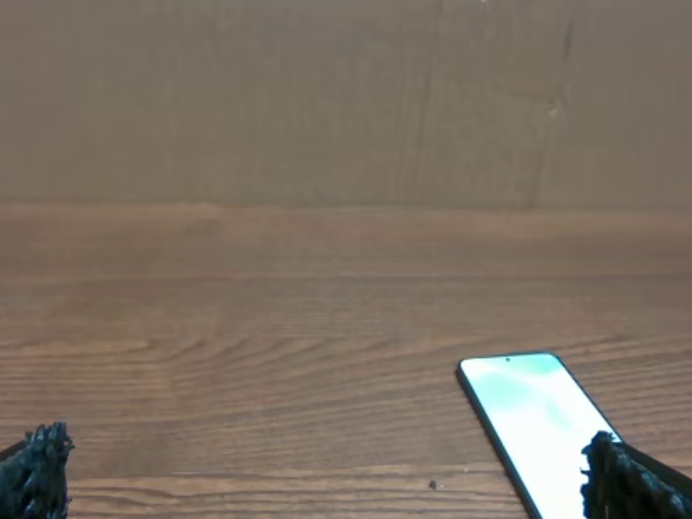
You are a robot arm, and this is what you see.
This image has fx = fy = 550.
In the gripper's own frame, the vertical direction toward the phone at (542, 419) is down.
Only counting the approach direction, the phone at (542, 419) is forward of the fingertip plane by 7.4 in.
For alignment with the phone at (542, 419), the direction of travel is right.
